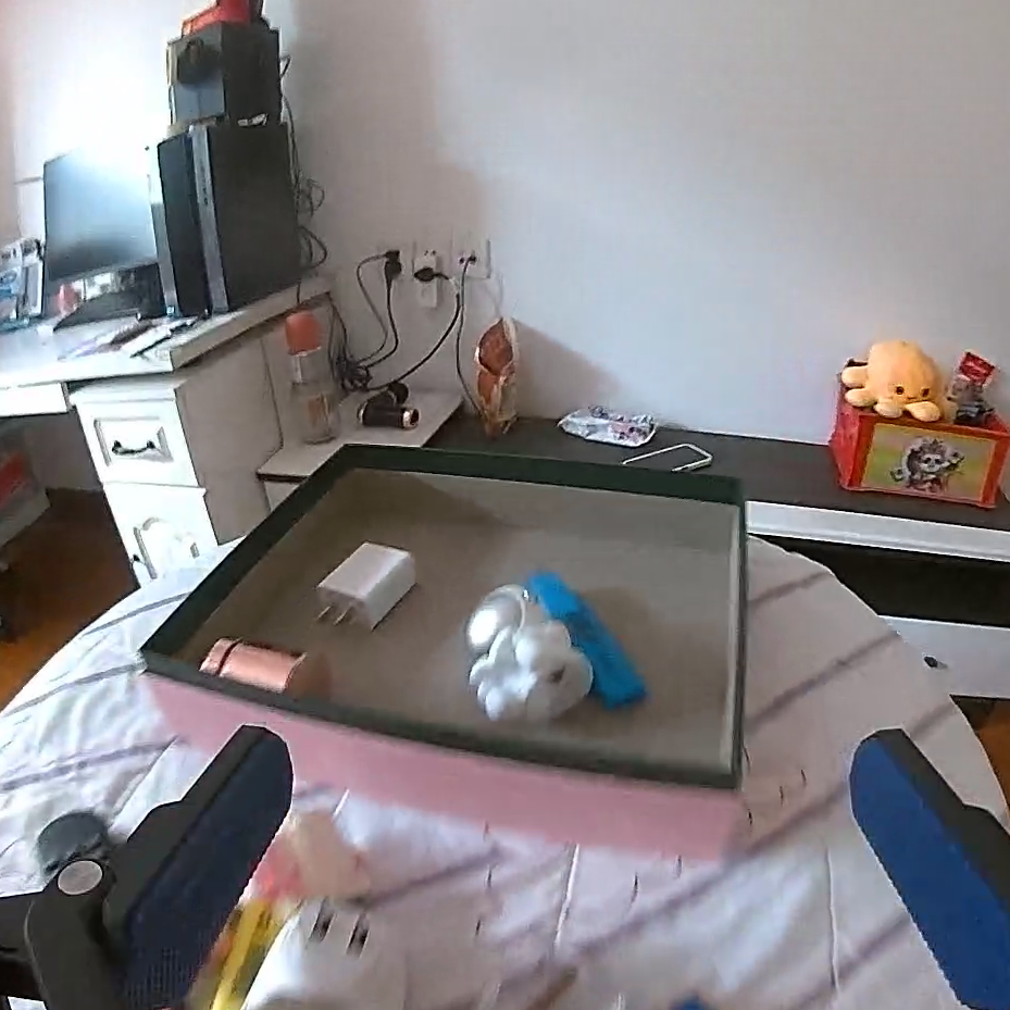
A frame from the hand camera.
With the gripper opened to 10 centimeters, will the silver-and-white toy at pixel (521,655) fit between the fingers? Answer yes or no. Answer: yes
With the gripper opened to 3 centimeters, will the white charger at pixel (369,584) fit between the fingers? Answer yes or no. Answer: no
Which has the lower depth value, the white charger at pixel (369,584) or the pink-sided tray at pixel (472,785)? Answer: the pink-sided tray
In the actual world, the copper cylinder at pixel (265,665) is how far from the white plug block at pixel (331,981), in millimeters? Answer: around 155 millimeters
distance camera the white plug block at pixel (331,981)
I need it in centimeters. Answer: around 16.6 centimeters
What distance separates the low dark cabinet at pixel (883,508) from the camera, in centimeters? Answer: around 110.2 centimeters
